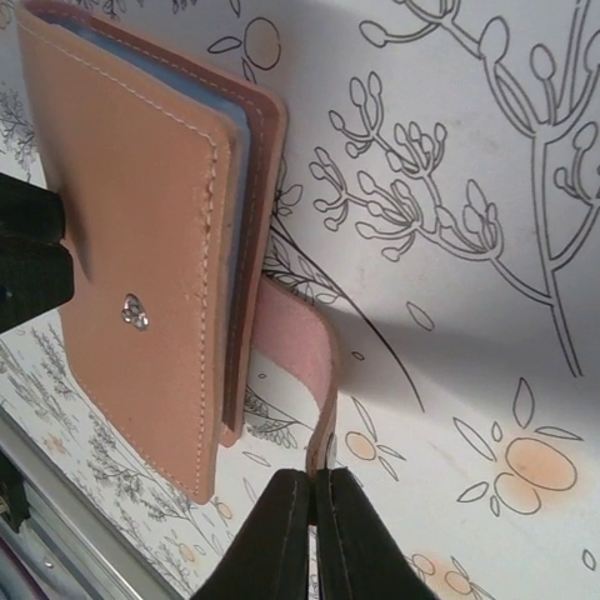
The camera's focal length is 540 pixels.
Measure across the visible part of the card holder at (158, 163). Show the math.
Actual size ≈ 10.6 cm
Edge pixels: (146, 39), (212, 488)
Size in pixels = √((212 - 146)² + (488 - 39)²) = 454 px
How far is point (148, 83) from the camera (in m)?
0.092
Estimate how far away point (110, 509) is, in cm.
26.5
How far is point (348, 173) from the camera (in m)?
0.099
